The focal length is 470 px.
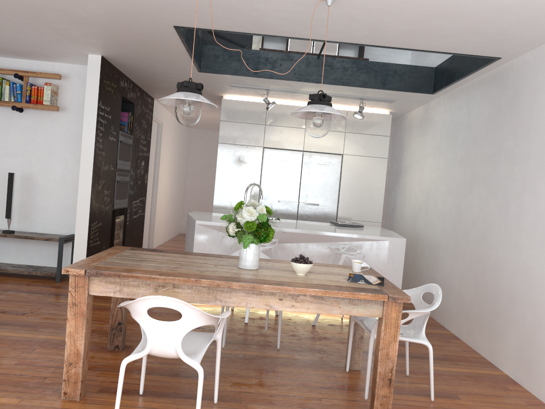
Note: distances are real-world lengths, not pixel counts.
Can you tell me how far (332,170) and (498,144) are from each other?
282 cm

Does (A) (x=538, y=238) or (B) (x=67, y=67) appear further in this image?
(B) (x=67, y=67)

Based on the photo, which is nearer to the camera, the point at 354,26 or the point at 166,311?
the point at 354,26

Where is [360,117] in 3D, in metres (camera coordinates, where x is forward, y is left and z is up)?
(5.99, -1.12, 1.10)

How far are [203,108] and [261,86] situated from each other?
2.82 metres

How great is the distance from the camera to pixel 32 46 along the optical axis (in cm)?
489

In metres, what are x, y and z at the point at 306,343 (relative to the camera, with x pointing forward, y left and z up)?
(3.92, -0.29, -1.16)

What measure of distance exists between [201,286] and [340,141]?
14.6ft

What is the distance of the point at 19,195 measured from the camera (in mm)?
5600

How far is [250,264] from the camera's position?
2.97m

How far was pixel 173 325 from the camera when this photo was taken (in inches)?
89.2

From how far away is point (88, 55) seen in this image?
5027 millimetres

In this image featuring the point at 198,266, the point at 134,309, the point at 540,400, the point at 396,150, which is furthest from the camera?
the point at 396,150

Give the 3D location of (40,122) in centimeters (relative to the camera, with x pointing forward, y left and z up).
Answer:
(557, 274, 97)

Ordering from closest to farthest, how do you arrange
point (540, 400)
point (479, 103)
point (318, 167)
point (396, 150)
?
1. point (540, 400)
2. point (479, 103)
3. point (318, 167)
4. point (396, 150)

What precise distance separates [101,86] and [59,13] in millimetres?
1357

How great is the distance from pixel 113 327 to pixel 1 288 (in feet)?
7.12

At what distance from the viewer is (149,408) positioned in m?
2.58

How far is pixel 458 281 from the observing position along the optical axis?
4610 millimetres

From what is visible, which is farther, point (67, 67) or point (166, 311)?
point (67, 67)

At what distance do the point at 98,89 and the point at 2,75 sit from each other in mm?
1425

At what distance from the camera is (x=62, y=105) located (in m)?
5.57

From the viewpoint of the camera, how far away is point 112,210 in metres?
5.84
